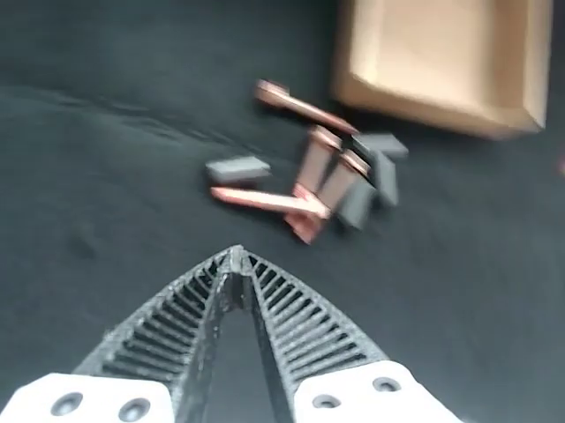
Of the two, the spot at x=524, y=179 and the spot at x=236, y=295, which one is farther back? Answer: The spot at x=524, y=179
Of the two, the spot at x=462, y=401 and the spot at x=6, y=162, which one is farther back? Answer: The spot at x=462, y=401
how far away is the spot at x=317, y=98 from the spot at x=462, y=401 Answer: Roughly 251 mm
How far does the camera sit from the spot at x=312, y=198? Answer: Roughly 277 mm
More than 180 mm between the camera and the spot at x=283, y=19? Reply YES or NO. Answer: YES
I need the actual distance from the spot at x=283, y=19 to the spot at x=6, y=162, not the on-screen one. Answer: Roughly 213 mm
Guess how far the spot at x=317, y=98 is from the lens. Answer: Roughly 301 mm
Q: distance between the spot at x=312, y=198 and the spot at x=236, y=295? Answer: Roughly 165 mm
